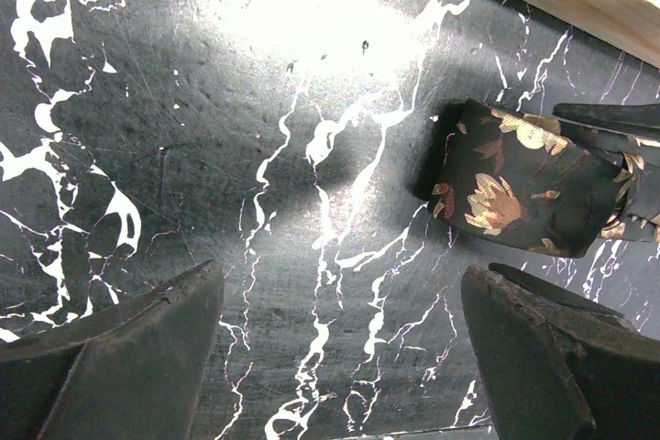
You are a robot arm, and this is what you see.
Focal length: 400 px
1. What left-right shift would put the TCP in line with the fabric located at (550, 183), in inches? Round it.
For the fabric located at (550, 183): 3 inches right.
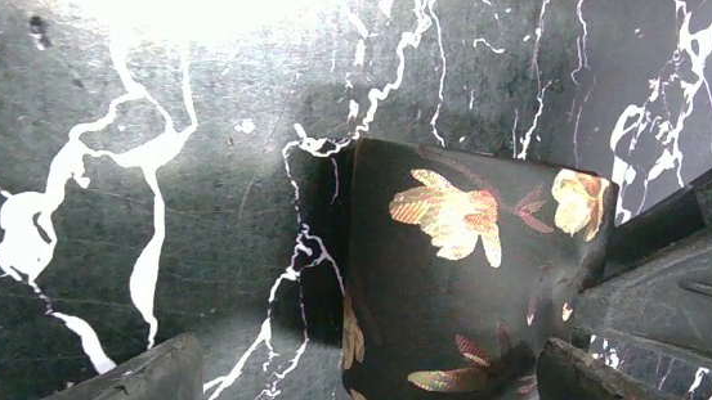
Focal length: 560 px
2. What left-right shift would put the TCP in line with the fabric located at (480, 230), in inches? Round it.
For the fabric located at (480, 230): 1 inch right.
